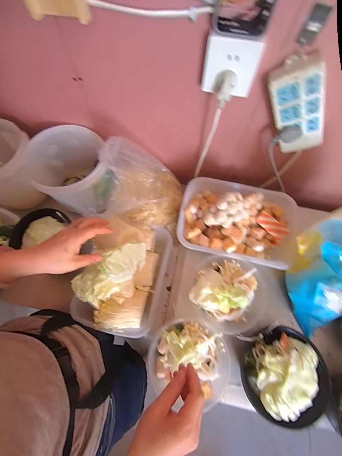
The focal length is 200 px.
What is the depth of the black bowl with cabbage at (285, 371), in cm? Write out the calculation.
Edge pixels: (285, 326), (285, 428)
Real size ≈ 20.2 cm
Apparent size = 428 - 326 = 102 px
Distance from the camera = focal length * real size / apparent size = 200 * 20.2 / 102 = 39.6 cm
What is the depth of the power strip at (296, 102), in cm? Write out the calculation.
Edge pixels: (292, 55), (308, 149)
Real size ≈ 18.6 cm
Apparent size = sqrt((308 - 292)^2 + (149 - 55)^2) = 95 px
Distance from the camera = focal length * real size / apparent size = 200 * 18.6 / 95 = 39.2 cm
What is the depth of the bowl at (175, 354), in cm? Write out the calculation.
Edge pixels: (150, 346), (228, 379)
Real size ≈ 17.0 cm
Apparent size = sqrt((228 - 150)^2 + (379 - 346)^2) = 85 px
Distance from the camera = focal length * real size / apparent size = 200 * 17.0 / 85 = 40.0 cm
